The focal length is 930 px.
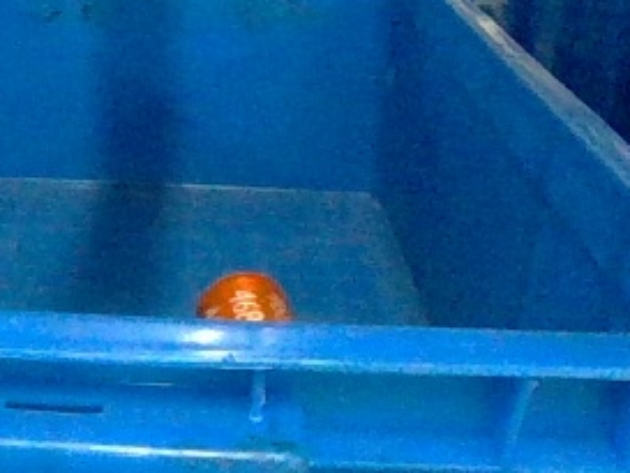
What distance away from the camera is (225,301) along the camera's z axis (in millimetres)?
426

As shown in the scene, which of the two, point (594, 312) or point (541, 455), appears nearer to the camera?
point (541, 455)

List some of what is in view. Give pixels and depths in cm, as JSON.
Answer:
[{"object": "small glossy orange cap", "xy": [241, 298], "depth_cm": 42.3}]

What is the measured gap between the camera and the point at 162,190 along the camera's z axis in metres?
0.601

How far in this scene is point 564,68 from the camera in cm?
67.0

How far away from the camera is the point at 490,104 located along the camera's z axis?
0.398 m

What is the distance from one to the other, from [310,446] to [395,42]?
1.356ft

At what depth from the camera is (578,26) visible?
64.8 centimetres

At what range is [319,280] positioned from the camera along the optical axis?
528 mm

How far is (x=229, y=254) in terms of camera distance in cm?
54.3

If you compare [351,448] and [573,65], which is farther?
[573,65]

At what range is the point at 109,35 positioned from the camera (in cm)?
56.3

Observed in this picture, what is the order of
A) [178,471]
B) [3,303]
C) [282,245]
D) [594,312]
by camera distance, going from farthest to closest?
[282,245] > [3,303] > [594,312] > [178,471]

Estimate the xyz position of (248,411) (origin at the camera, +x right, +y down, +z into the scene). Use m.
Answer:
(-0.014, 0.035, 0.192)

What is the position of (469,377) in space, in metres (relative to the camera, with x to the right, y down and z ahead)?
(0.030, 0.028, 0.194)

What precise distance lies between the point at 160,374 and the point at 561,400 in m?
0.082

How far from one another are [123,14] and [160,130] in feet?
0.261
